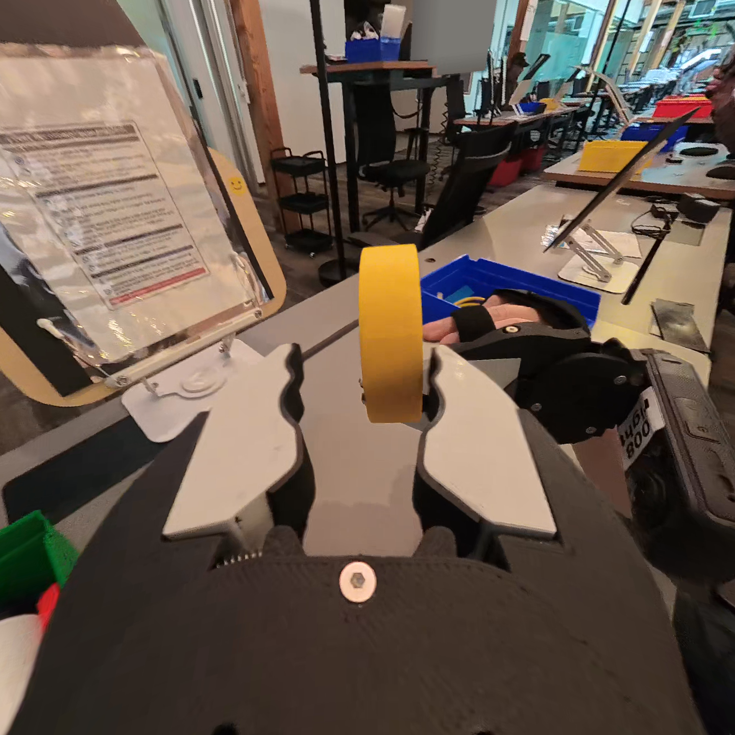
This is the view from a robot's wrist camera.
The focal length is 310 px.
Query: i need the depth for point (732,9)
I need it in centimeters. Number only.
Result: 381.6
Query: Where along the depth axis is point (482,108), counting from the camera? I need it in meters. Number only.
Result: 3.452
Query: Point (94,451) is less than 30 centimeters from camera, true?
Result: no
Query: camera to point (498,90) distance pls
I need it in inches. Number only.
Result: 126.9
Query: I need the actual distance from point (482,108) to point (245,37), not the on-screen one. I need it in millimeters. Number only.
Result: 2569
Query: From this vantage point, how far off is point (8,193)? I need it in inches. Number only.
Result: 11.7
